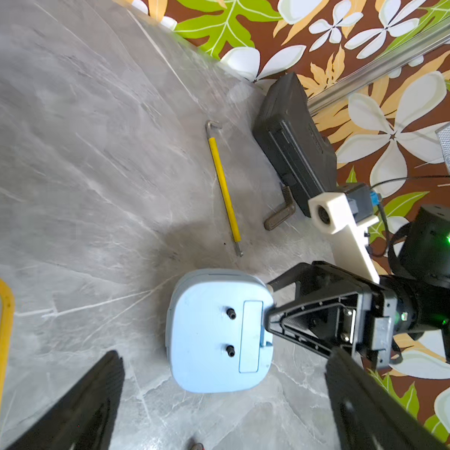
Question: how to center the jaws on the yellow-handled hex key? left or right, up or down, how much
[a] left 0.017 m; down 0.042 m
[b] left 0.017 m; up 0.042 m
Answer: b

Question: What's the along-axis gap between the gripper tips and the yellow-handled hex key?
[a] 0.587 m
[b] 1.067 m
[c] 0.323 m
[d] 0.178 m
Answer: c

